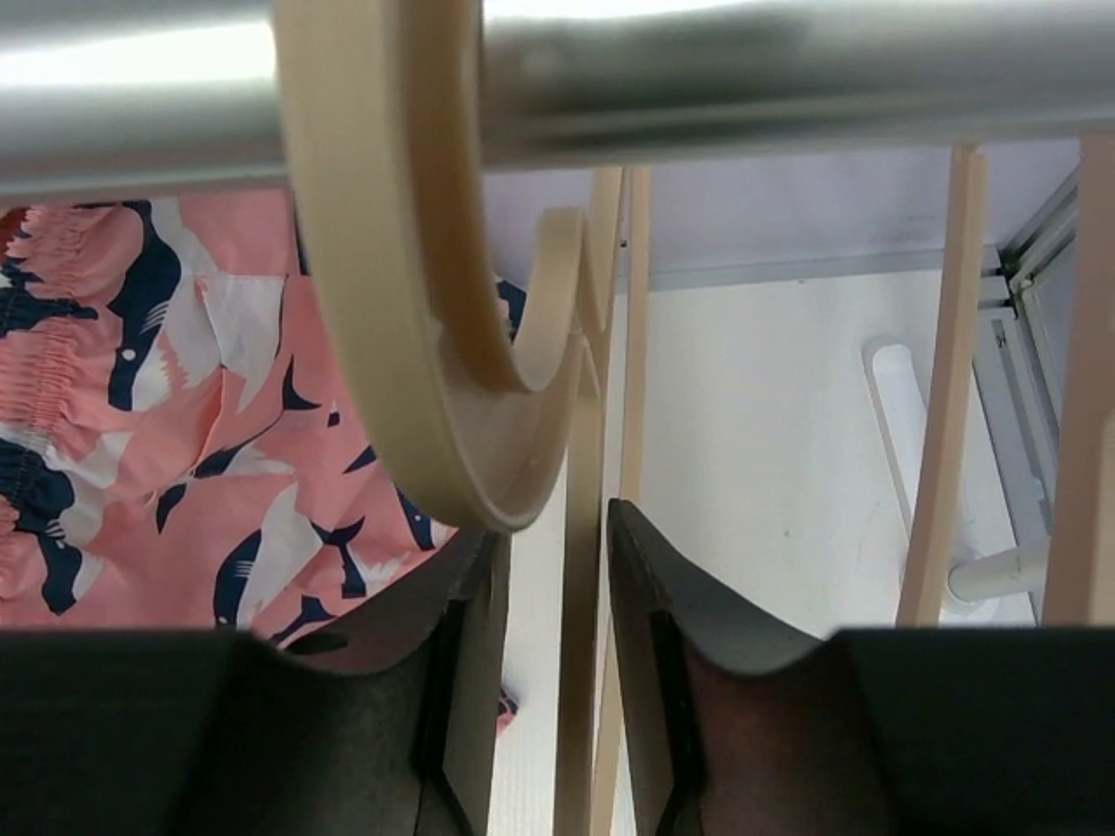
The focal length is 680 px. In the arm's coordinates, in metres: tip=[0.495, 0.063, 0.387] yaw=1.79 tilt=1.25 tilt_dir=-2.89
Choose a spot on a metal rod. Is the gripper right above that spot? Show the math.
Metal rod: at (129, 96)
Spot straight below the gripper: (556, 514)
Offset right in the picture ≈ -0.017 m
Offset up in the picture ≈ 0.005 m
Picture right, in the arm's axes = (cos(yaw), sin(yaw)) = (cos(1.79), sin(1.79)) = (-0.217, 0.976)
Picture up, in the arm's axes = (-sin(yaw), cos(yaw)) = (-0.976, -0.217)
Move = offset right * picture right + offset up * picture up = -0.017 * (-0.217, 0.976) + 0.005 * (-0.976, -0.217) = (-0.001, -0.018) m
Target = tip + move = (0.495, 0.063) + (-0.001, -0.018) = (0.494, 0.045) m
Distance to move = sqrt((-0.001)^2 + (-0.018)^2) = 0.018 m
Lined up (within 0.02 m)? 0.018 < 0.02, so yes
